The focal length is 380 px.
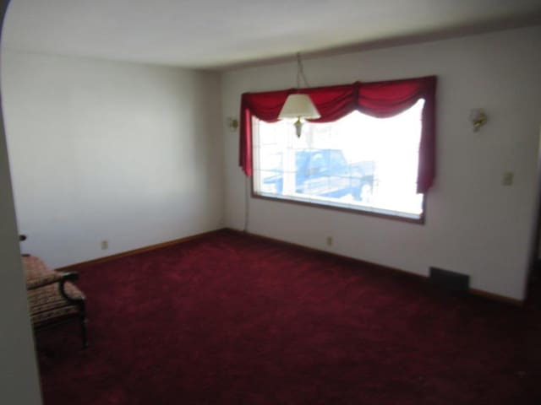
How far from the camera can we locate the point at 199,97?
5441 mm

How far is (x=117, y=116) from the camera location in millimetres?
4625

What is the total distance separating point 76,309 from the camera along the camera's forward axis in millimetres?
2729

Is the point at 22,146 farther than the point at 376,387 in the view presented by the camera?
Yes

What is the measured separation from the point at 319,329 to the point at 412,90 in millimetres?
2445

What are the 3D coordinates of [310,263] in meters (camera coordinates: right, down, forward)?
(0.48, 0.74, 4.52)

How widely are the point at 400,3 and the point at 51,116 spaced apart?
3664mm

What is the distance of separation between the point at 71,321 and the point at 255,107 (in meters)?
3.46

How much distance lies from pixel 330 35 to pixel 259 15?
36.2 inches

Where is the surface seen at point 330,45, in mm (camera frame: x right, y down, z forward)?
(592, -1565, 3732)

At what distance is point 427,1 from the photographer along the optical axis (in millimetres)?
2416

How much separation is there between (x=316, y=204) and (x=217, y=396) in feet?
9.60

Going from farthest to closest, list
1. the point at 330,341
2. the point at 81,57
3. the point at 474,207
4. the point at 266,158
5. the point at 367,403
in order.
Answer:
1. the point at 266,158
2. the point at 81,57
3. the point at 474,207
4. the point at 330,341
5. the point at 367,403

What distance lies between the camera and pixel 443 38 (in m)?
3.47

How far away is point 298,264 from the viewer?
4504 mm

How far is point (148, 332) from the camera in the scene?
3.04 metres

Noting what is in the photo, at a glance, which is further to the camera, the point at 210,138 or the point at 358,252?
the point at 210,138

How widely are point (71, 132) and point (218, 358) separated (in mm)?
3128

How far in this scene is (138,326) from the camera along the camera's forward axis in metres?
3.13

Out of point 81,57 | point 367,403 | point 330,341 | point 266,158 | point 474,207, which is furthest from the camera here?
point 266,158

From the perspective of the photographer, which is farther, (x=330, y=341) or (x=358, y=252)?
(x=358, y=252)

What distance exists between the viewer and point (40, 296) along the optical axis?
2.78 metres

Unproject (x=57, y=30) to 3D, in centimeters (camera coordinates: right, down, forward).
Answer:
(-170, -138, 301)
